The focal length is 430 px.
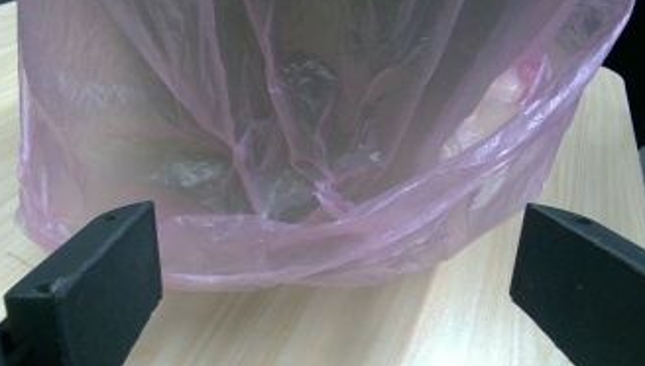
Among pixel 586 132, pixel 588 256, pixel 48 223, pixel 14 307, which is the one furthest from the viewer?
pixel 586 132

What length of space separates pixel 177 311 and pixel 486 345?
0.158 metres

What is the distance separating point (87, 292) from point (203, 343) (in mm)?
143

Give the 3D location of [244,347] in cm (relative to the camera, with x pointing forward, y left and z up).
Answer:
(19.9, 3.7, -7.8)

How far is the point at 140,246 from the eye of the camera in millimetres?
86

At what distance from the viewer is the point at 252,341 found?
0.661ft

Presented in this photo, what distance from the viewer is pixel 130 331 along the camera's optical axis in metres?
0.081

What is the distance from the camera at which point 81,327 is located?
6.5 centimetres

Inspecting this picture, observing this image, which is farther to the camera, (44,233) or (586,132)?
(586,132)

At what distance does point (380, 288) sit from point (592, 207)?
0.189m

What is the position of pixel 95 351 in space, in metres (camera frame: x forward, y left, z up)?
(0.068, 0.038, -0.028)

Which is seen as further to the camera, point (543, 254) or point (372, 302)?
point (372, 302)

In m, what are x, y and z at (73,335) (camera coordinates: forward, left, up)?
(0.063, 0.038, -0.023)

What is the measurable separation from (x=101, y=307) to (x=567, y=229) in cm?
8.9

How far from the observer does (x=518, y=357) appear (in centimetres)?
22.1

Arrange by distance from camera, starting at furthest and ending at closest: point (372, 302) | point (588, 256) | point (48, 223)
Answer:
point (372, 302), point (48, 223), point (588, 256)

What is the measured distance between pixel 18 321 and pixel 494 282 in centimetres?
24.7

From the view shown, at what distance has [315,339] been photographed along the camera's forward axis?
208 millimetres

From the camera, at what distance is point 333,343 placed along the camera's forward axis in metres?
0.208

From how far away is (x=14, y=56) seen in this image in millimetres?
348

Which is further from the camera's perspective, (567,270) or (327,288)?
(327,288)

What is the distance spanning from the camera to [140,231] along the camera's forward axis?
0.086 meters

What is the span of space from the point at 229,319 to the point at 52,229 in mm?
90
